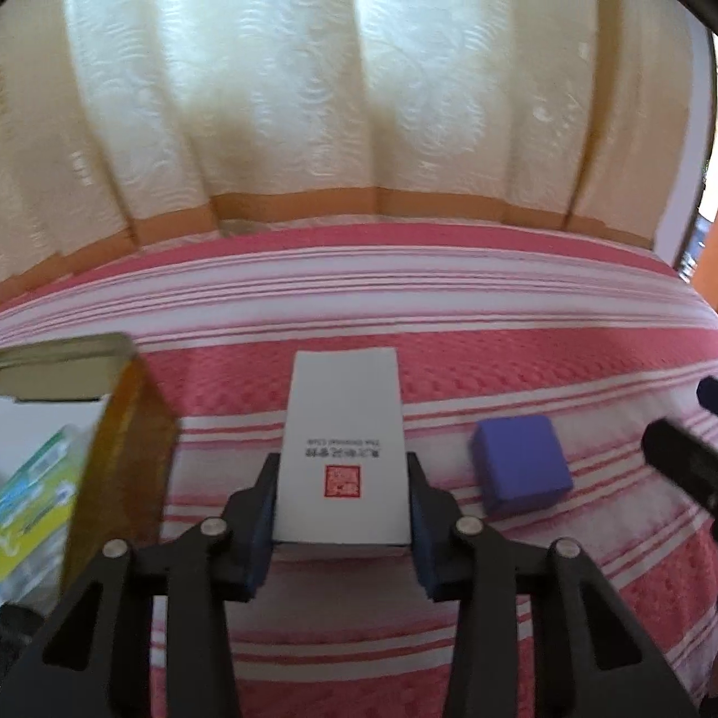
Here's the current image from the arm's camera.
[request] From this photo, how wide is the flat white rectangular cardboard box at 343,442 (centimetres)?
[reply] 3.9 cm
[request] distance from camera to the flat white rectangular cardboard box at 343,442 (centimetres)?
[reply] 10.6 cm
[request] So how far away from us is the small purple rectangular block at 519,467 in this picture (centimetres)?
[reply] 11.7 cm
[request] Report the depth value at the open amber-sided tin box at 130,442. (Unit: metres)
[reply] 0.112 m
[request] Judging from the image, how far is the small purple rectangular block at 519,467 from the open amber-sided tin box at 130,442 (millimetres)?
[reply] 153 mm
